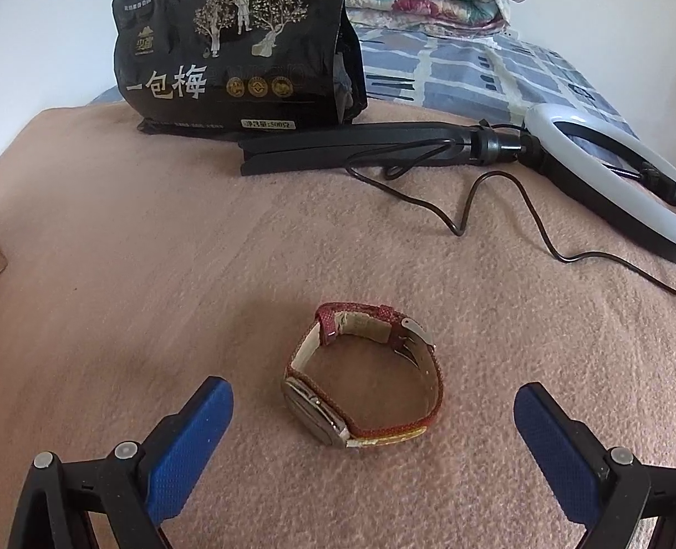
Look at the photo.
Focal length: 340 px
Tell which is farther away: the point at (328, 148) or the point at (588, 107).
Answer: point at (588, 107)
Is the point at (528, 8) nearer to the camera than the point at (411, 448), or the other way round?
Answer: point at (411, 448)
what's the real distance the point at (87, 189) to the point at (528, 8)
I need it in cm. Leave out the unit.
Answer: 138.5
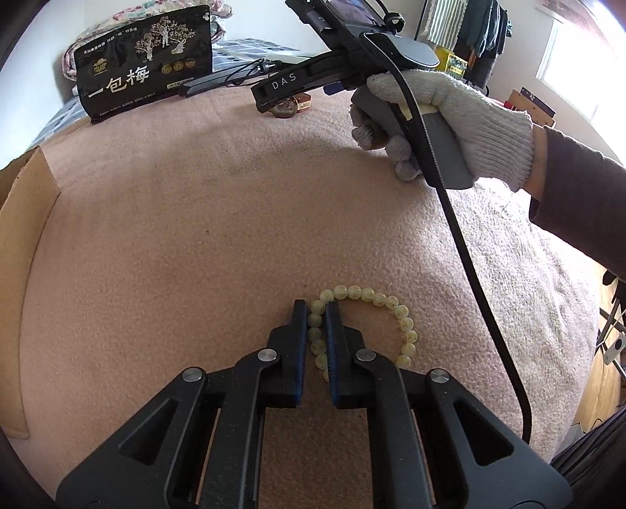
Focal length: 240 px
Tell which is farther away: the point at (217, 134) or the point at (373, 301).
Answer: point at (217, 134)
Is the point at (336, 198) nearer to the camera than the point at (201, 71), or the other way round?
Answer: point at (336, 198)
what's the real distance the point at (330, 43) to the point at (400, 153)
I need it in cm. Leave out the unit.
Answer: 10.8
